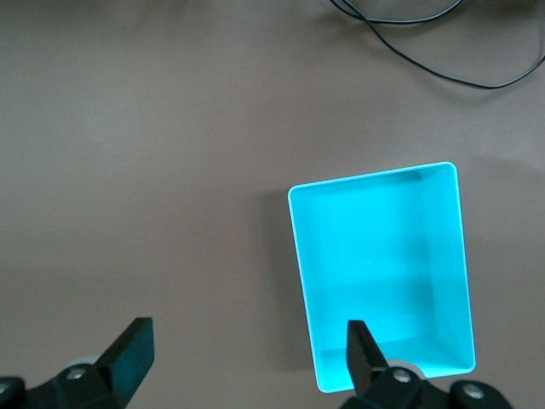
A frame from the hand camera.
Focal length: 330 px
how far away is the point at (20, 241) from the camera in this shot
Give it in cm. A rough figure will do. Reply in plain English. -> Along the camera's viewing axis, the point at (20, 241) is 59 centimetres out.
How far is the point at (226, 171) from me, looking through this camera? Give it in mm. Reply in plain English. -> The point at (226, 171) appears at a camera distance of 571 millimetres.
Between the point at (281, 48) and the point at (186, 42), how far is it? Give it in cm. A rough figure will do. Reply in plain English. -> The point at (186, 42) and the point at (281, 48) are 16 centimetres apart.
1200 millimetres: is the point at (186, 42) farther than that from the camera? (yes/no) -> No.
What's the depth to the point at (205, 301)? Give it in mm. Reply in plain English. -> The camera sees the point at (205, 301) at a depth of 594 millimetres.
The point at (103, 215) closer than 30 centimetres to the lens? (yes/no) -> No.
